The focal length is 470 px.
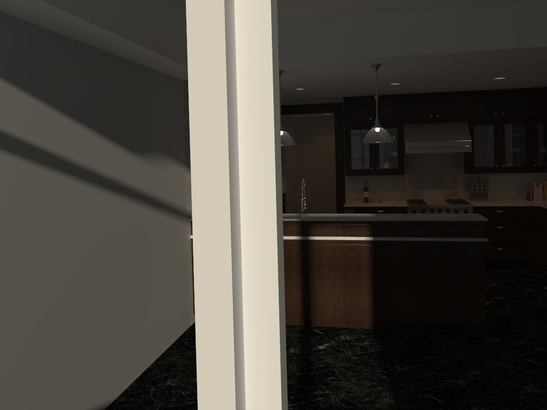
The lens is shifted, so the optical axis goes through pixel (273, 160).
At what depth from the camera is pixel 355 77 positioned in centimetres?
549

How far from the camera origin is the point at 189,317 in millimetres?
4772

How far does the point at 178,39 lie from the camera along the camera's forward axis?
3.86 m

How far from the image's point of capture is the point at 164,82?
430 cm

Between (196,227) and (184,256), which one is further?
(184,256)

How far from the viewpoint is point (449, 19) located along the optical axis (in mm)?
4229

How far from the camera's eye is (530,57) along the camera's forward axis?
15.0ft

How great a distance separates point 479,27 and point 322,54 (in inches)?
55.0

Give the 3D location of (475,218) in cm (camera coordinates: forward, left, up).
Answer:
(429, -183, -52)

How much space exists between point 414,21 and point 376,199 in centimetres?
393

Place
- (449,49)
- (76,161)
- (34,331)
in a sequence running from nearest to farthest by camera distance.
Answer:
1. (34,331)
2. (76,161)
3. (449,49)

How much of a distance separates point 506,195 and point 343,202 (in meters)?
2.50

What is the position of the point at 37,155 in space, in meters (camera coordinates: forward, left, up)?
(2.64, 1.32, 0.03)

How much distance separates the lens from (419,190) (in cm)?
757

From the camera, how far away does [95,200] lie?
3.19 m

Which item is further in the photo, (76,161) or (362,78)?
(362,78)

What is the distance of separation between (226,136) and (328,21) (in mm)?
3958

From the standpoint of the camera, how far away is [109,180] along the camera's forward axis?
3.36 metres

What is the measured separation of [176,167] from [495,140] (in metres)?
4.96

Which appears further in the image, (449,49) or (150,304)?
(449,49)

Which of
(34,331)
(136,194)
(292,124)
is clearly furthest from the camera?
(292,124)

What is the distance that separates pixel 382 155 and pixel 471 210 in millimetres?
1520

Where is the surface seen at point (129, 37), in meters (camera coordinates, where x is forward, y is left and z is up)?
(3.08, 0.94, 0.81)
